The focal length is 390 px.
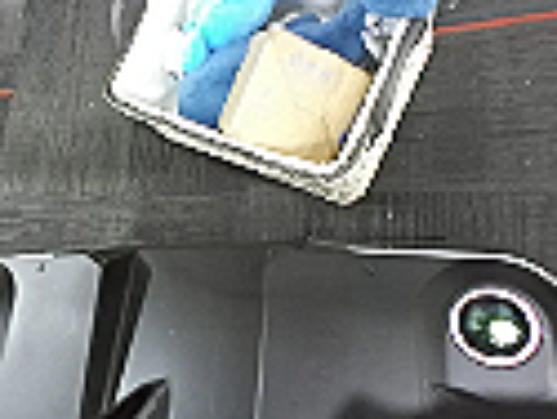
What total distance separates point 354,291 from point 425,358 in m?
0.070

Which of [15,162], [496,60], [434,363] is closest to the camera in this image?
[434,363]

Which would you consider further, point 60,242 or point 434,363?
point 60,242

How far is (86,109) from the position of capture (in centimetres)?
79.0

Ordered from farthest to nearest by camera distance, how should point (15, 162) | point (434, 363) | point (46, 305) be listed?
point (15, 162) → point (46, 305) → point (434, 363)

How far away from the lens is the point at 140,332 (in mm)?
424

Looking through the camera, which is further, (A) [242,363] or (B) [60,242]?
(B) [60,242]

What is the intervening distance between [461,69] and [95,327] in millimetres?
602

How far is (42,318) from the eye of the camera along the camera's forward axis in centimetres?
41.1

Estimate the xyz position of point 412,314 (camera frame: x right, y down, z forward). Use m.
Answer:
(0.103, 0.082, 0.316)

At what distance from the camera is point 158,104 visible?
63.9 centimetres

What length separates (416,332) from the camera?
0.312 meters

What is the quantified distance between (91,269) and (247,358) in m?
0.198

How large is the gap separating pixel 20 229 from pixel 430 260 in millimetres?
830

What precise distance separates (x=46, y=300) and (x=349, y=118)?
1.402 feet

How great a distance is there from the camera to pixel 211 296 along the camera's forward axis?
412mm

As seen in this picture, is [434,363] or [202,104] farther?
[202,104]

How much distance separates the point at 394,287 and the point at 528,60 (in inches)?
17.44

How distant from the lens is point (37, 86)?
2.756ft

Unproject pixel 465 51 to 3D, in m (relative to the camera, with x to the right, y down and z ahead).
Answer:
(0.271, -0.231, 0.602)

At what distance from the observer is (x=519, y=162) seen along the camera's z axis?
560mm

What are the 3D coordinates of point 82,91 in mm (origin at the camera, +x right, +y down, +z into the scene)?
(-424, -257, 801)

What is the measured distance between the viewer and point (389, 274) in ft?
1.087
